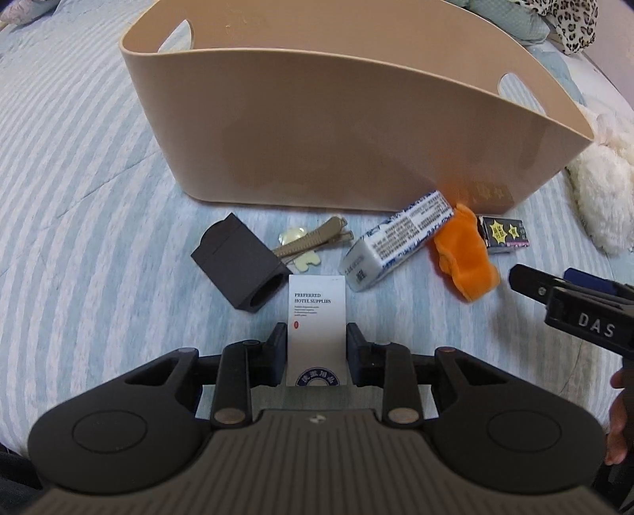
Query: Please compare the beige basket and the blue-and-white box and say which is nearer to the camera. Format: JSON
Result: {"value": "beige basket"}
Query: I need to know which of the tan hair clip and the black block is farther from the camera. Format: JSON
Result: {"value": "tan hair clip"}
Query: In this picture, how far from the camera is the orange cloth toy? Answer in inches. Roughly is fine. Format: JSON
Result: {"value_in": 7}
